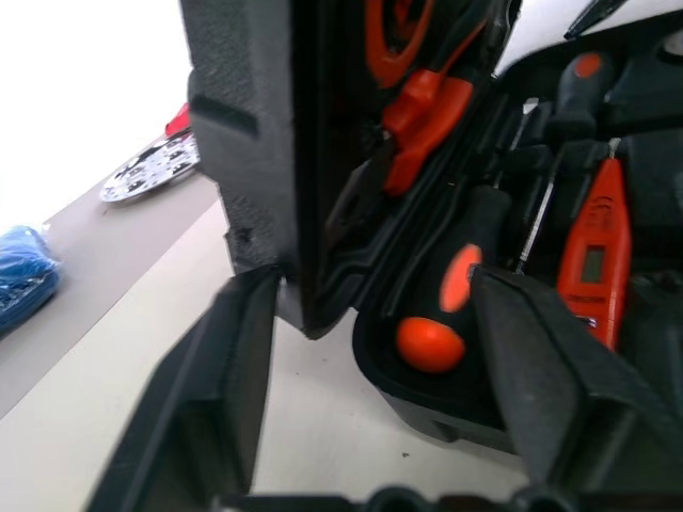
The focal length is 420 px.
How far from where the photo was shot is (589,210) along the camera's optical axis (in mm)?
144

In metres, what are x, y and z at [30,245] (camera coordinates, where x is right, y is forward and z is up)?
(-0.256, 0.340, 0.008)

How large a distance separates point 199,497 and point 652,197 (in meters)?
0.16

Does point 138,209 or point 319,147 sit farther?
point 138,209

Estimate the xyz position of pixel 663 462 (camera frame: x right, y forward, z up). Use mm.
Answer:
(47, 61, -30)

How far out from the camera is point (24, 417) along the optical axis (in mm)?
223

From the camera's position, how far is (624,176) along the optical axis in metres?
0.15

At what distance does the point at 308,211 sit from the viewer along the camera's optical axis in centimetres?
9.4

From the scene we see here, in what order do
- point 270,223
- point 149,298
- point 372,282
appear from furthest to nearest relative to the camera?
point 149,298, point 372,282, point 270,223

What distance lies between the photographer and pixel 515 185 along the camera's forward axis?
0.17 metres

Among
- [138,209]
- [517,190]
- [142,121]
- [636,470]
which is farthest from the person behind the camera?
[142,121]

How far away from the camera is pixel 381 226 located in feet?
0.49

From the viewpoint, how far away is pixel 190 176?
42.0cm

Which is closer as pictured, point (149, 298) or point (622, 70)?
point (622, 70)

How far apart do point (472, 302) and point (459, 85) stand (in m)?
0.09

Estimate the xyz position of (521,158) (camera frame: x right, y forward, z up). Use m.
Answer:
(0.076, 0.179, 0.042)

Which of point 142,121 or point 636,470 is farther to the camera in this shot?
point 142,121

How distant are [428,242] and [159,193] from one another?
35.0 centimetres

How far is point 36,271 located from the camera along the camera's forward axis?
0.31m

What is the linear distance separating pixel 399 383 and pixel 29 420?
0.21m

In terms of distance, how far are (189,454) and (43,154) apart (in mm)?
730

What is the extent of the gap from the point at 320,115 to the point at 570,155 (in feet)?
0.44

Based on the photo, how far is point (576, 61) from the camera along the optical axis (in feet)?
0.70
